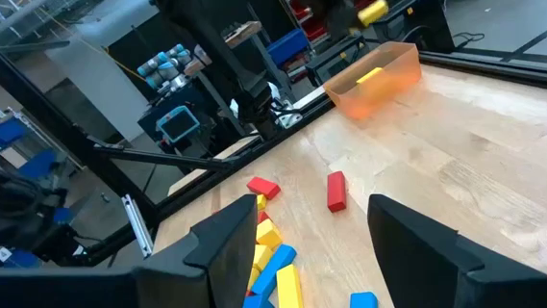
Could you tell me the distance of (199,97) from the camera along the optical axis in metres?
2.745

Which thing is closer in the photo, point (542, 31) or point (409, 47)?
point (409, 47)

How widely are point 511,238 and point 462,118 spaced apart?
22.6 centimetres

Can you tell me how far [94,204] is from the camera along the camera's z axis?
4.035 metres

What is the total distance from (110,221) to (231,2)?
9.204 feet

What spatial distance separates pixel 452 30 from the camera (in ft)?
9.021

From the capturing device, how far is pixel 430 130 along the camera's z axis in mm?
479

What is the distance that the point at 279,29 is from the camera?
3.737 m

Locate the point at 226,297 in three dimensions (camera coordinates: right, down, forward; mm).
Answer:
(-10, 32, 69)

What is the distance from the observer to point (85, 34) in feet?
14.948

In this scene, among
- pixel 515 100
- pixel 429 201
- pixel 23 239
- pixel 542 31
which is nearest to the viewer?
pixel 429 201

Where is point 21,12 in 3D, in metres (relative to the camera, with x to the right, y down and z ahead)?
(-3.025, -1.696, 3.808)

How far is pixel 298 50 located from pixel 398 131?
3.239 m

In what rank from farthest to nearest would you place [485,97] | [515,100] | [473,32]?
[473,32], [485,97], [515,100]

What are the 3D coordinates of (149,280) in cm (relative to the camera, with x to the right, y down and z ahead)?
(-1.5, 1.5, 3.8)

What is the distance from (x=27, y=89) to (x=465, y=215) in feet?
2.584

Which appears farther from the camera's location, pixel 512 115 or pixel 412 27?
pixel 412 27

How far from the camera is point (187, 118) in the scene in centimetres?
270.2

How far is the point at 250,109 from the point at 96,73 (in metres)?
4.912

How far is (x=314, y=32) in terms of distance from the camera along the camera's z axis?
3.548 meters

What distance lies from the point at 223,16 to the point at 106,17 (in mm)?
2110

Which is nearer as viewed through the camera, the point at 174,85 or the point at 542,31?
the point at 542,31

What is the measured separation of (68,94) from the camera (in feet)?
15.410
